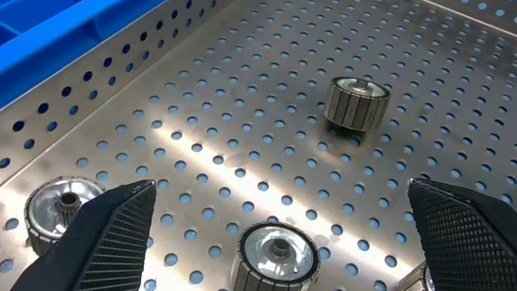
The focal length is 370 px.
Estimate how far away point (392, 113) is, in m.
0.277
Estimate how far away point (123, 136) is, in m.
0.238
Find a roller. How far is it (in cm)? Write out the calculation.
Pixel: (358, 104)
Edge pixels: (328, 97), (384, 111)
Span in pixels = sqrt((384 - 328)^2 + (111 - 97)^2) = 58 px
Physical span: about 3.7 cm
Depth = focal length * physical span / span in pixels = 370 * 3.7 / 58 = 23.6 cm
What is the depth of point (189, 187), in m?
0.221
